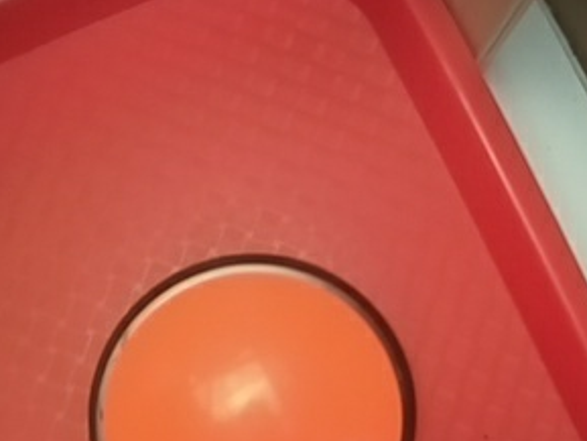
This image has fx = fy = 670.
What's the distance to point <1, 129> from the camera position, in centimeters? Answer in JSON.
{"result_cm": 20.2}
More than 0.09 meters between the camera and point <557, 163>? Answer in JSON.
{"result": true}
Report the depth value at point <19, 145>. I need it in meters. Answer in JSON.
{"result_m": 0.201}
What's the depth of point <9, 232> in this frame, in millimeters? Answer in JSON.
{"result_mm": 195}
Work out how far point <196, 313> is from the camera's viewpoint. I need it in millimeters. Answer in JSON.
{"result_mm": 159}
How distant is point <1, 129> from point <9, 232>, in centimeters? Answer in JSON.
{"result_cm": 3.0}
